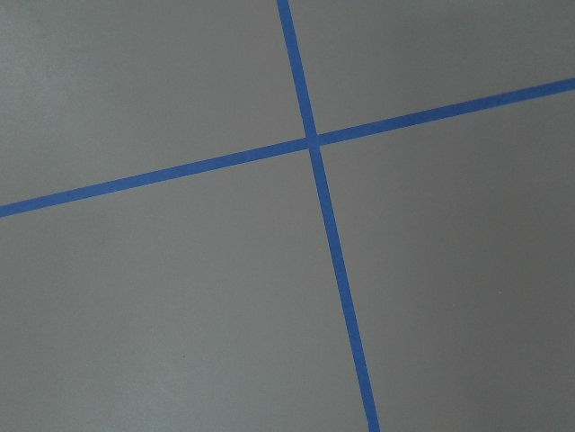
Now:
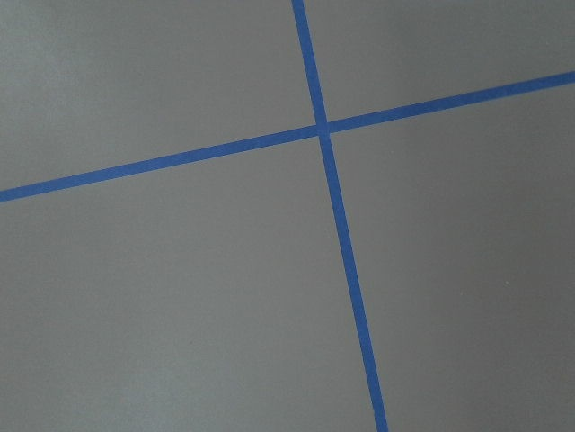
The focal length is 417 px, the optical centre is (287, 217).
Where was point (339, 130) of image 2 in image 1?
[329, 143]
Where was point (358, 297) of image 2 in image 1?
[351, 310]
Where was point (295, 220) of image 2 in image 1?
[286, 234]
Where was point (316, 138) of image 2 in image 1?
[306, 150]
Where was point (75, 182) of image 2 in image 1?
[67, 198]
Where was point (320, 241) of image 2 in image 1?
[312, 254]
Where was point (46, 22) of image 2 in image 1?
[34, 38]
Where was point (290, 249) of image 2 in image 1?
[282, 263]
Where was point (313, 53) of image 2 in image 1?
[302, 65]
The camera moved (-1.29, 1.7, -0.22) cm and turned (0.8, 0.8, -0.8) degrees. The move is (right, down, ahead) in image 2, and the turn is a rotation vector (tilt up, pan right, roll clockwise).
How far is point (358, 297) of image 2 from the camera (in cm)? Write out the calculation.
Match in image 1: (351, 310)
Lens distortion: small
Corrected for the turn = (351, 310) rotated by (-0.8, -0.8, 0.8) degrees = (344, 317)
Shift in y = 317 - 297 = 20 px
Pixels from centre = 317 - 217 = 100 px
Depth = (focal length * move down - pixels from centre * move ahead) / shift = (417 * 1.7 - 100 * (-0.22)) / 20 = (708.9 - (-22)) / 20 = 730.9 / 20 = 36.5 cm
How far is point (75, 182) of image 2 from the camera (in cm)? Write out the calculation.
Match in image 1: (67, 198)
Lens distortion: small
Corrected for the turn = (67, 198) rotated by (-0.8, -0.8, 0.8) degrees = (60, 201)
Shift in y = 201 - 182 = 19 px
Pixels from centre = 201 - 217 = -16 px
Depth = (focal length * move down - pixels from centre * move ahead) / shift = (417 * 1.7 - (-16) * (-0.22)) / 19 = (708.9 - 3.52) / 19 = 705.38 / 19 = 37.1 cm
